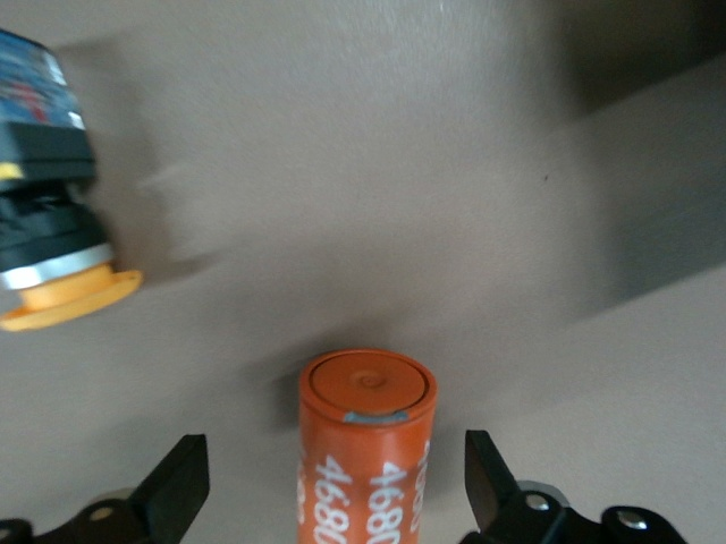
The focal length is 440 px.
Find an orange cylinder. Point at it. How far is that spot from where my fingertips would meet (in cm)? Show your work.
Where the fingertips would meet: at (339, 443), depth ≈ 16.4 cm
Orange cylinder: at (366, 399), depth ≈ 13.5 cm
Ahead = object depth - fingertip depth = 13.5 - 16.4 = -2.9 cm
Right of the fingertips ≈ 1.0 cm
Down from the fingertips ≈ -2.5 cm
Straight-line distance = √(ahead² + right² + down²) = √((-2.9)² + 1.0² + (-2.5)²) = 4.0 cm
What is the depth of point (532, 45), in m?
0.138
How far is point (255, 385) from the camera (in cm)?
16.8
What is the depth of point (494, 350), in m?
0.169
